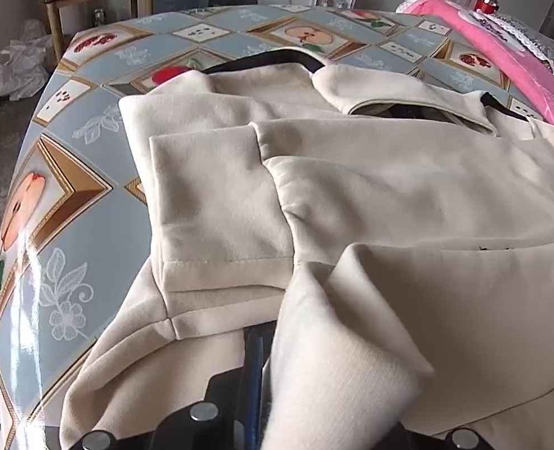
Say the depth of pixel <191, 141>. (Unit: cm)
About 21.1 cm.
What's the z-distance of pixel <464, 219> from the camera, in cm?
The depth is 19.8 cm.
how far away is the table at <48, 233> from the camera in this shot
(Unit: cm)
It's about 18.8 cm away.
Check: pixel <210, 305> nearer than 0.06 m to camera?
No.
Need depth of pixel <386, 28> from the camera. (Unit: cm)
Pixel <386, 28> sits about 53.6 cm away.
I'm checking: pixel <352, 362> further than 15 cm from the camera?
No.
